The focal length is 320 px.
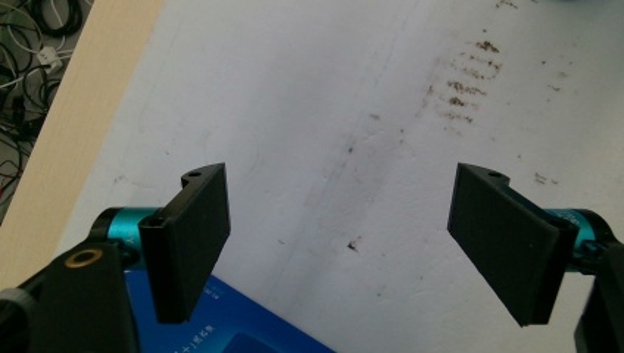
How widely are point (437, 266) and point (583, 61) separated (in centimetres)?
17.7

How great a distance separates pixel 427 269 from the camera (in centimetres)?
23.8

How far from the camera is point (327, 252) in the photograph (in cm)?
25.2

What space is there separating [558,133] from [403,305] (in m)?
0.167

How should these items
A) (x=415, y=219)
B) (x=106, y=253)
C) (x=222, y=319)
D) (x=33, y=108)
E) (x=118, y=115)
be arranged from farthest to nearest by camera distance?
1. (x=33, y=108)
2. (x=118, y=115)
3. (x=415, y=219)
4. (x=222, y=319)
5. (x=106, y=253)

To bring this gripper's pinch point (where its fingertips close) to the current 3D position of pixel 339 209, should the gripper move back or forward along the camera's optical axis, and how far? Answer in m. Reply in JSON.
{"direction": "forward", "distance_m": 0.138}

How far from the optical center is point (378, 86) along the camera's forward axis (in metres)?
0.246

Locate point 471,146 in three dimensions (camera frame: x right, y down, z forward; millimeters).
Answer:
(119, -21, 234)

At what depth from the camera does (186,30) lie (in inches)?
10.88

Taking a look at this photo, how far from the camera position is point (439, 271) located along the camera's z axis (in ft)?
0.777

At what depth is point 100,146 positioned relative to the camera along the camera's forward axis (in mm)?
291

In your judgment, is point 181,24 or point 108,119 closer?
point 181,24

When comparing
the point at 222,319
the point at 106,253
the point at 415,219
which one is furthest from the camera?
the point at 415,219

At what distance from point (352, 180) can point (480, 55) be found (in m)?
0.132

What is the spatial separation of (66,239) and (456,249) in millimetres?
346

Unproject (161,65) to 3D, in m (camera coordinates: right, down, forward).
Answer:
(-0.132, -0.097, 0.281)

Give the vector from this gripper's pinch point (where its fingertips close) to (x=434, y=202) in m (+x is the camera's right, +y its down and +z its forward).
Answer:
(0.082, 0.013, 0.125)

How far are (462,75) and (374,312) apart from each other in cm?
19.1

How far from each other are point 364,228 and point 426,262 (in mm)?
52

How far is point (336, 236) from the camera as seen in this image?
251mm

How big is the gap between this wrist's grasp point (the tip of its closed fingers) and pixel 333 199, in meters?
0.140

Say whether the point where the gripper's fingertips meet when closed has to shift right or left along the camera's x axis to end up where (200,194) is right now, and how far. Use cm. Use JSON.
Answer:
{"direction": "left", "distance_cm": 4.0}

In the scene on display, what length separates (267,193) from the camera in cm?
26.1

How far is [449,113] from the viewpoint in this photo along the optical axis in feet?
0.775

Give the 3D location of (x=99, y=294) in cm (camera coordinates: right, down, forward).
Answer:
(-3.7, 2.1, 5.5)

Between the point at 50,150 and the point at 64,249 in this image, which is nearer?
the point at 64,249

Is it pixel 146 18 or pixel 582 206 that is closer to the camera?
pixel 582 206
